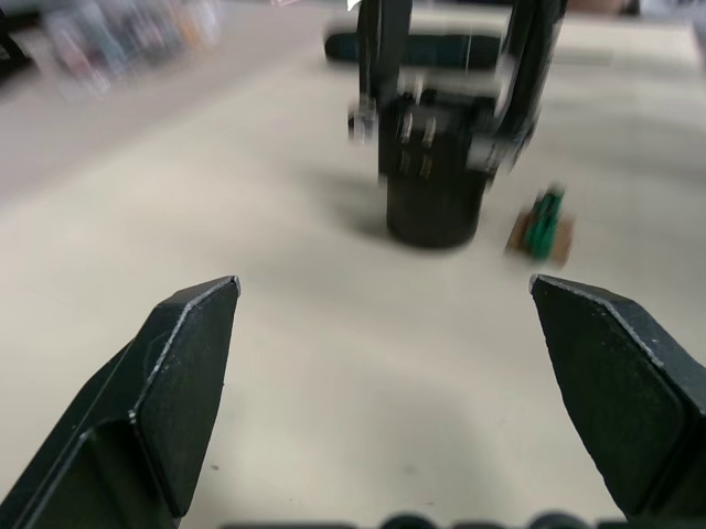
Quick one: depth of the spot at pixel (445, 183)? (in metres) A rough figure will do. Roughly 0.19 m.
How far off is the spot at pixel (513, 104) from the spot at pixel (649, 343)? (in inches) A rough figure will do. Looks like 5 in.
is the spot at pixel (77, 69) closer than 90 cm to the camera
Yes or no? yes
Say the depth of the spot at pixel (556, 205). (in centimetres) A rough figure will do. 23 cm or so.
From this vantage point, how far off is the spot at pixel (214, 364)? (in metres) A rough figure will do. I'd say 0.09 m.
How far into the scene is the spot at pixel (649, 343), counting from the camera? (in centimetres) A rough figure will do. Approximately 7 cm.
